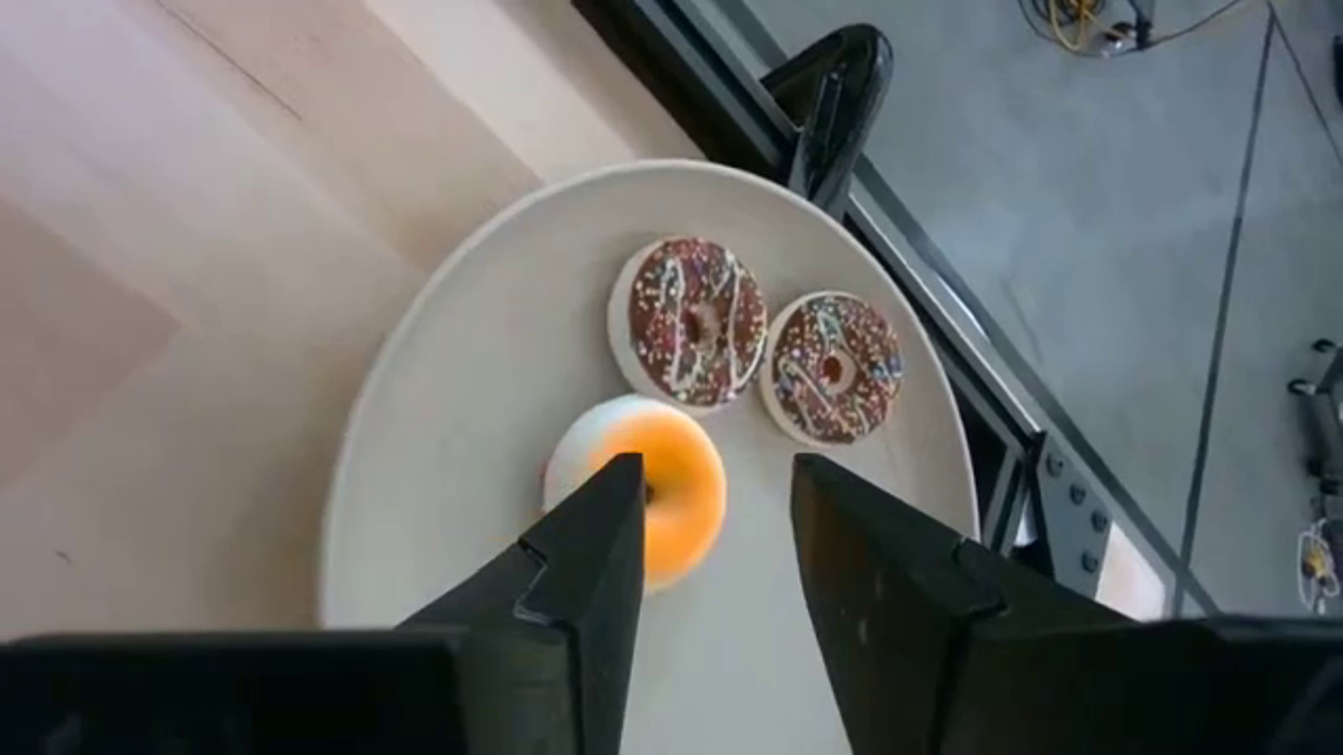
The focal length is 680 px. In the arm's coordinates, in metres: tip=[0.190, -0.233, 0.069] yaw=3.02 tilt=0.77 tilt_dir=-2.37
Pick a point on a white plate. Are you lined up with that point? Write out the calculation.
White plate: at (496, 365)
Where the gripper would land, going straight down: (549, 501)
Error right in the image ≈ -0.019 m
Error up in the image ≈ 0.032 m
Image right, in the arm's axes = (cos(yaw), sin(yaw)) = (cos(3.02), sin(3.02)) = (-0.993, 0.121)
Image up, in the arm's axes = (-sin(yaw), cos(yaw)) = (-0.121, -0.993)
Move = error right × image right + error up × image up = -0.019 × (-0.993, 0.121) + 0.032 × (-0.121, -0.993) = (0.015, -0.034) m
Goal = tip + move = (0.190, -0.233) + (0.015, -0.034) = (0.205, -0.267) m
Distance to move = √(0.015² + (-0.034)²) = 0.037 m
Lined up (within 0.02 m)? 0.037 ≥ 0.02, so no
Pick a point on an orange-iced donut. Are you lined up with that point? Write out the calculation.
Orange-iced donut: at (626, 426)
Where the gripper would land, going straight down: (549, 501)
Error right in the image ≈ 0.010 m
Error up in the image ≈ 0.017 m
Image right, in the arm's axes = (cos(yaw), sin(yaw)) = (cos(3.02), sin(3.02)) = (-0.993, 0.121)
Image up, in the arm's axes = (-sin(yaw), cos(yaw)) = (-0.121, -0.993)
Move = error right × image right + error up × image up = 0.010 × (-0.993, 0.121) + 0.017 × (-0.121, -0.993) = (-0.012, -0.016) m
Goal = tip + move = (0.190, -0.233) + (-0.012, -0.016) = (0.178, -0.249) m
Distance to move = √((-0.012)² + (-0.016)²) = 0.02000 m
Lined up (within 0.02 m)? 0.02000 ≥ 0.02, so no
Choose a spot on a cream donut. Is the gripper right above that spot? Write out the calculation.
Cream donut: at (687, 317)
Where the gripper would land, going straight down: (549, 501)
Error right in the image ≈ 0.028 m
Error up in the image ≈ 0.049 m
Image right, in the arm's axes = (cos(yaw), sin(yaw)) = (cos(3.02), sin(3.02)) = (-0.993, 0.121)
Image up, in the arm's axes = (-sin(yaw), cos(yaw)) = (-0.121, -0.993)
Move = error right × image right + error up × image up = 0.028 × (-0.993, 0.121) + 0.049 × (-0.121, -0.993) = (-0.034, -0.045) m
Goal = tip + move = (0.190, -0.233) + (-0.034, -0.045) = (0.156, -0.278) m
Distance to move = √((-0.034)² + (-0.045)²) = 0.056 m
Lined up (within 0.02 m)? 0.056 ≥ 0.02, so no
